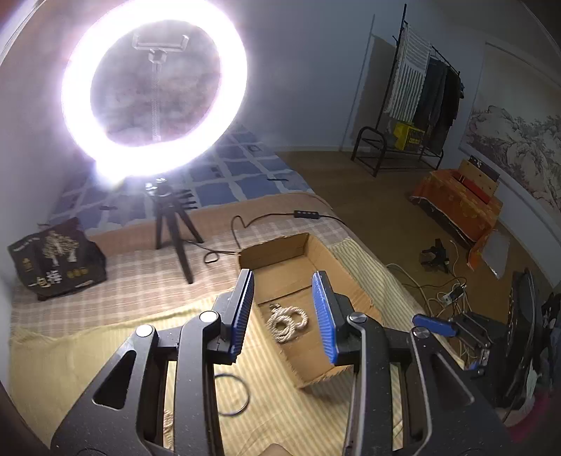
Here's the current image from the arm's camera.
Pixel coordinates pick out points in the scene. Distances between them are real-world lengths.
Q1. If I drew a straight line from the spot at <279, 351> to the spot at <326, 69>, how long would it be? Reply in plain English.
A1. Going straight from the spot at <279, 351> to the spot at <326, 69> covers 193.8 cm.

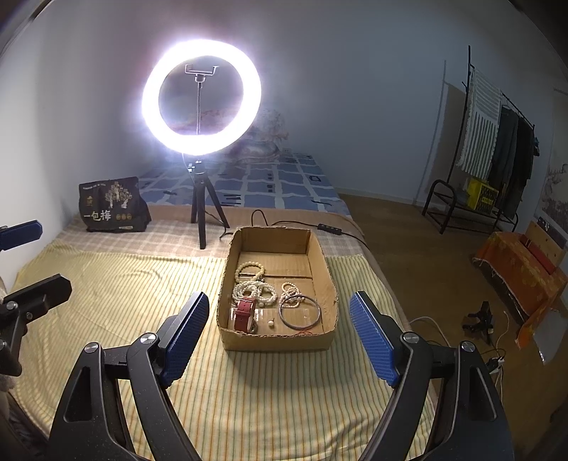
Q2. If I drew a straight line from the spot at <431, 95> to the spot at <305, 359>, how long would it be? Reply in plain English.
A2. Going straight from the spot at <431, 95> to the spot at <305, 359> covers 217.9 cm.

